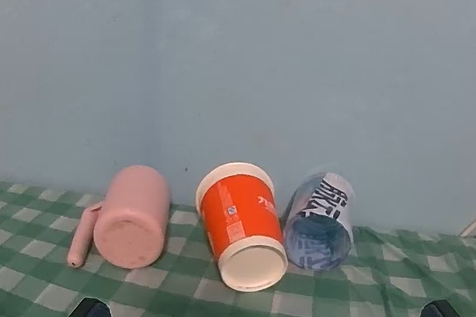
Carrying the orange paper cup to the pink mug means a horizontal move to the left in the frame.
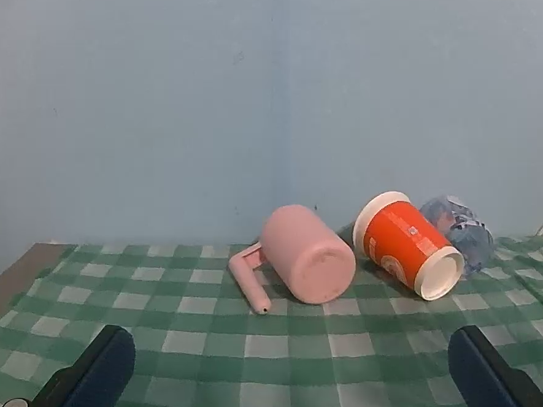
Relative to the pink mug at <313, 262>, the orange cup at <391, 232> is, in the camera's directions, 0.086 m right, 0.026 m up and 0.042 m forward.
